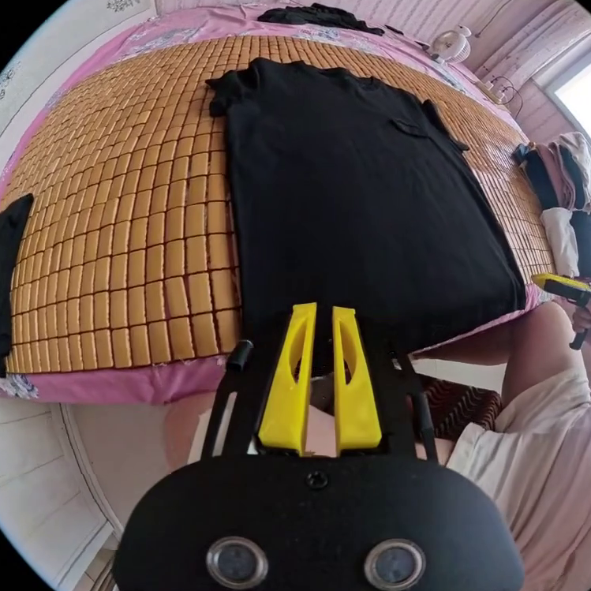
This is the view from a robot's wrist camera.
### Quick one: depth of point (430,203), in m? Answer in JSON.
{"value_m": 0.302}

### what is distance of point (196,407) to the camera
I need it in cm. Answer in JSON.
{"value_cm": 22.9}

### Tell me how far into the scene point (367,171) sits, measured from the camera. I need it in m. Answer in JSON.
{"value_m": 0.293}

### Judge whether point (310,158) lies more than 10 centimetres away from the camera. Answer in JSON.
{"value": true}

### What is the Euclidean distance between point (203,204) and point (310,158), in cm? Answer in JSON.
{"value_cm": 15.9}

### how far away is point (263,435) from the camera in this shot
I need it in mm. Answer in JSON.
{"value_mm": 61}

